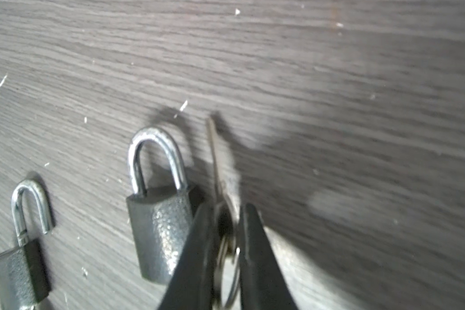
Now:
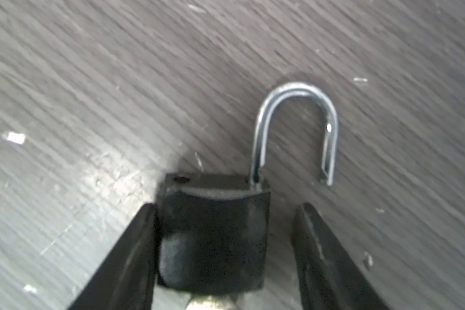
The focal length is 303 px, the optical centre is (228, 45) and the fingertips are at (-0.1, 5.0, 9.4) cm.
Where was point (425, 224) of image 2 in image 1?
[96, 238]
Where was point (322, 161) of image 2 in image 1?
[41, 219]
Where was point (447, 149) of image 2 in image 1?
[87, 185]
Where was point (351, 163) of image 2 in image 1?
[59, 213]
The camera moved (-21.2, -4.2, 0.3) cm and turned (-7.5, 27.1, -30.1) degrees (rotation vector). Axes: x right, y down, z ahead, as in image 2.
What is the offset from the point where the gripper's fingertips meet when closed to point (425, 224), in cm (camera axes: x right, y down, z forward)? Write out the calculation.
In image 1: (96, 238)
Lens distortion: small
With the camera's turn undone = (96, 238) rotated by (7.5, -27.1, 30.1) degrees = (-242, 95)
Disparity in x = -242 − 425 = -667 px
Pixels from centre = -242 − 228 = -470 px
Depth = (focal length × move right − pixels from centre × move ahead) / disparity = (303 × (-21.2) − (-470) × 0.3) / (-667) = (-6423.6 − (-141)) / (-667) = -6282.6 / (-667) = 9.4 cm
Right of the camera ≈ 6.2 cm
Down from the camera ≈ 5.2 cm
From the fingertips = (right, down, depth) − fingertips = (6.2, 5.2, 9.4) − (-0.1, 5.0, 9.4) = (6.3, 0.2, 0.0) cm
Would the fingertips close on that exact spot? no
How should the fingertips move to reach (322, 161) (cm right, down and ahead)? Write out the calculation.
In image 1: (41, 219)
Lens distortion: small
With the camera's turn undone = (41, 219) rotated by (7.5, -27.1, 30.1) degrees = (-362, 33)
Disparity in x = -362 − 322 = -684 px
Pixels from centre = -362 − 228 = -590 px
Depth = (focal length × move right − pixels from centre × move ahead) / disparity = (303 × (-21.2) − (-590) × 0.3) / (-684) = (-6423.6 − (-177)) / (-684) = -6246.6 / (-684) = 9.1 cm
Right of the camera ≈ 2.8 cm
Down from the camera ≈ 3.3 cm
From the fingertips = (right, down, depth) − fingertips = (2.8, 3.3, 9.1) − (-0.1, 5.0, 9.4) = (2.9, -1.7, -0.3) cm
Would the fingertips close on that exact spot? maybe
